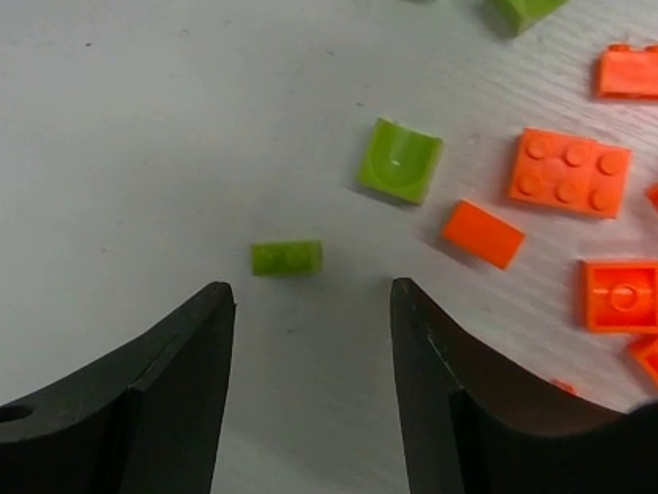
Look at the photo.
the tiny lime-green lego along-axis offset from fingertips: 0.3 inches
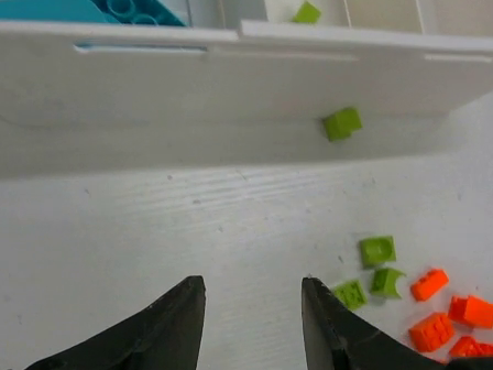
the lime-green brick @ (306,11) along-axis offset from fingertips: 7.5 inches
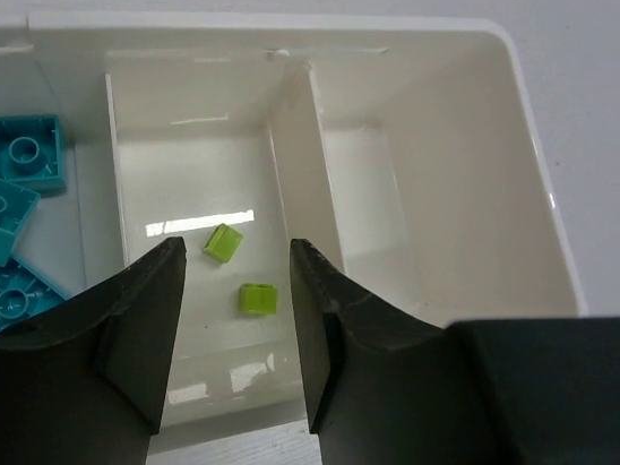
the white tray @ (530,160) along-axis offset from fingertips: 2.0 inches
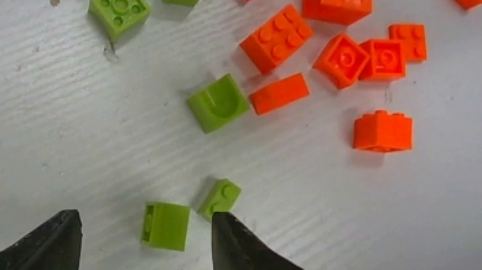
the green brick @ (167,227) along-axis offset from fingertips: 0.3 inches
